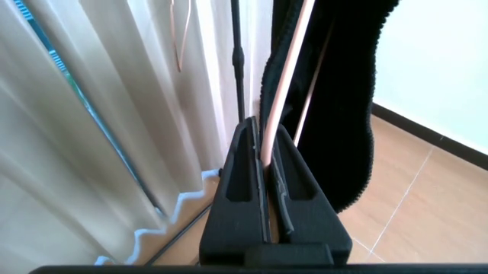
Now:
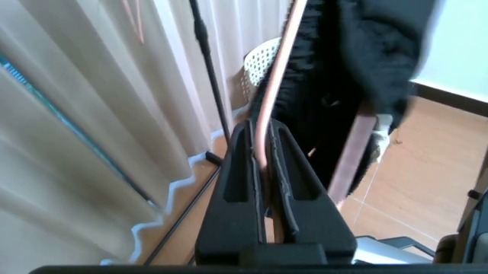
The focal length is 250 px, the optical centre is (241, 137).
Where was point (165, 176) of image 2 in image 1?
[176, 186]
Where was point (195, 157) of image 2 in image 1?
[208, 172]
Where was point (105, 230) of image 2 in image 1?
[110, 229]
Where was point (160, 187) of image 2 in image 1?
[170, 196]
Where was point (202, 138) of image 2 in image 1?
[219, 156]
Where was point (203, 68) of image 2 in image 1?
[233, 89]
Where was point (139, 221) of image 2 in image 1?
[143, 225]
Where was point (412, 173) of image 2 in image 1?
[428, 230]
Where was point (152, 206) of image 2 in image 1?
[159, 214]
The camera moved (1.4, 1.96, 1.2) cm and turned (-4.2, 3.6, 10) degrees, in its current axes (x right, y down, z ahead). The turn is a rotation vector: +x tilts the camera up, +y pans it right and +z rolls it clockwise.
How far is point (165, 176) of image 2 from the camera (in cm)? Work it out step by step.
In image 1: (176, 186)
Lens distortion: small
Corrected for the turn = (176, 186) rotated by (4.2, -3.6, -10) degrees = (168, 180)
Shift in y = 180 - 176 = 4 px, too small to triangulate
Estimated depth: about 121.2 cm
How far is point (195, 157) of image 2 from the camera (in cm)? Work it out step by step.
In image 1: (208, 172)
Lens distortion: small
Corrected for the turn = (208, 172) rotated by (4.2, -3.6, -10) degrees = (197, 160)
Shift in y = 160 - 157 = 3 px, too small to triangulate
Estimated depth: about 136.8 cm
